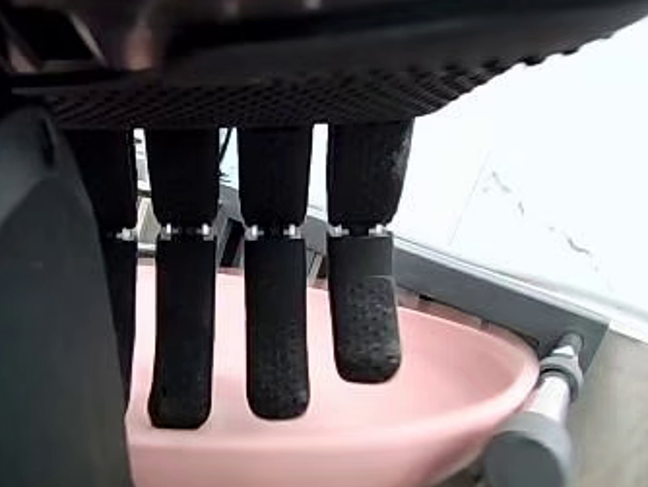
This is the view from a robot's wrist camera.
[request] Is it the spot at pixel (206, 169) or the spot at pixel (503, 105) that's closer to the camera? Tell me briefly.
[reply] Closer: the spot at pixel (206, 169)
[request] Do you think the spot at pixel (532, 193) or the spot at pixel (305, 55) is closer to the camera? Tell me briefly.
[reply] The spot at pixel (305, 55) is nearer.
[request] What depth would a depth sensor at the camera report for the spot at pixel (194, 189)? Tell me briefly.
[reply] I'd estimate 12.5 cm.
[request] Give the 3D distance separating the spot at pixel (532, 193) and the spot at pixel (305, 55). Tell me briefly.
[reply] approx 40.1 cm
[request] Work out how far the spot at pixel (392, 204) is from the camera's viewpoint. Tell me briefly.
[reply] About 13.6 cm from the camera.
[request] the depth at the spot at pixel (565, 173)? Tell me briefly.
[reply] Approximately 43.3 cm.
[request] How far does the spot at pixel (194, 189) sit from the spot at pixel (503, 105)? Tell me briefly.
[reply] About 36.7 cm.
